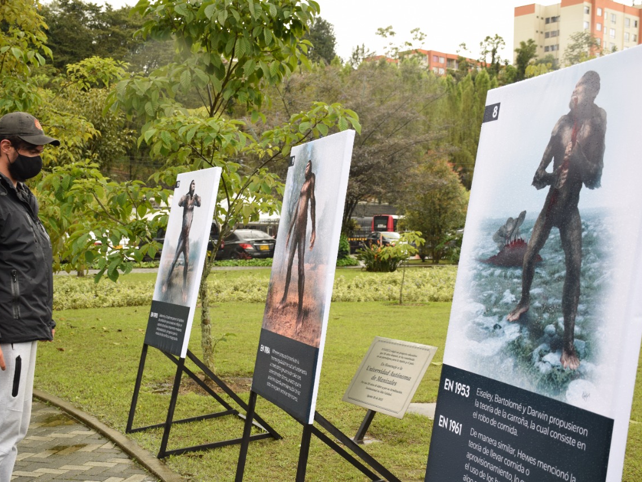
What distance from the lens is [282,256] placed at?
392 cm

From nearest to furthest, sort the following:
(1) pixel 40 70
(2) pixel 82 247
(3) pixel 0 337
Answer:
(3) pixel 0 337 → (2) pixel 82 247 → (1) pixel 40 70

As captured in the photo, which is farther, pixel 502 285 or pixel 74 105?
pixel 74 105

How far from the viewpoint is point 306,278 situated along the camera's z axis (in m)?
3.58

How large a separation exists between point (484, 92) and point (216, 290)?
4129cm

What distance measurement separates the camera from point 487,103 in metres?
2.61

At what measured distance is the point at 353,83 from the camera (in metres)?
30.5

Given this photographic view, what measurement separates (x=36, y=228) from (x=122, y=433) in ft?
7.91

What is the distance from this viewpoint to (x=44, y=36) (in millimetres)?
8763

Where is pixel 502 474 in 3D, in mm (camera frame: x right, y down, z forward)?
(605, 778, 2227)

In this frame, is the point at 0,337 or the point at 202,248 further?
the point at 202,248

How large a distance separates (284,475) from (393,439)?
3.79ft

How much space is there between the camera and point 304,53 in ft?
22.8

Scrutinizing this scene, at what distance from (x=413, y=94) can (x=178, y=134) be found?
27375 mm

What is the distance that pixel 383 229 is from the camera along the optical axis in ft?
147

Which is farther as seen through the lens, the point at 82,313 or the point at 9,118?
the point at 82,313

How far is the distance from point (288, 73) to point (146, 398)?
3535mm

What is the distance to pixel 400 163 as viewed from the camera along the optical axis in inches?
1140

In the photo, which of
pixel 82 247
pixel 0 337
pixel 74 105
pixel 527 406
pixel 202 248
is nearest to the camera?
pixel 527 406

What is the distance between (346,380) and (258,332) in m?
3.58

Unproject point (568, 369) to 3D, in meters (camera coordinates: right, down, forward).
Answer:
(0.76, 0.39, 2.05)

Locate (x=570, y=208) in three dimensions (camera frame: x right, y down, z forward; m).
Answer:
(0.80, -0.10, 2.15)

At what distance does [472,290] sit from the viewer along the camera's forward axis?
250 centimetres
